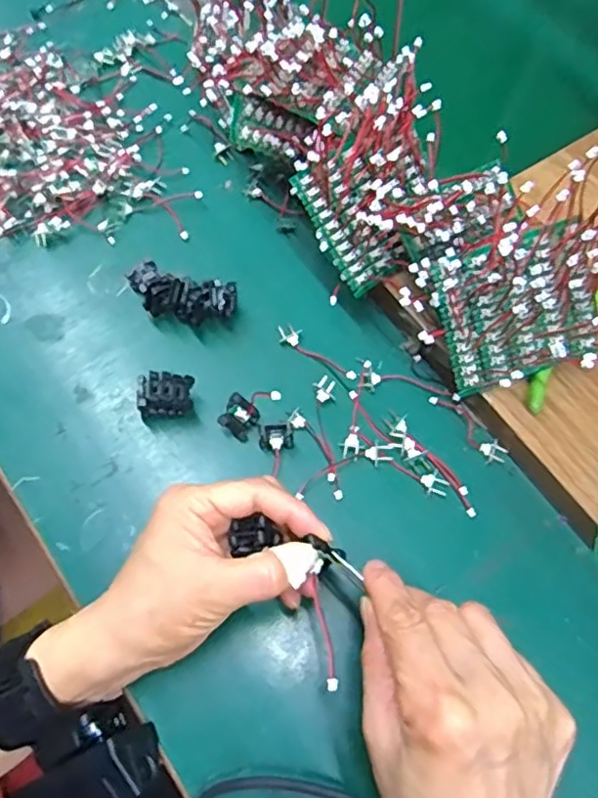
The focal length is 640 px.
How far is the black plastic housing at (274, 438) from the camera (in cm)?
38.3
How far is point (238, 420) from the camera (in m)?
0.38
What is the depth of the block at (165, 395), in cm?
38.9
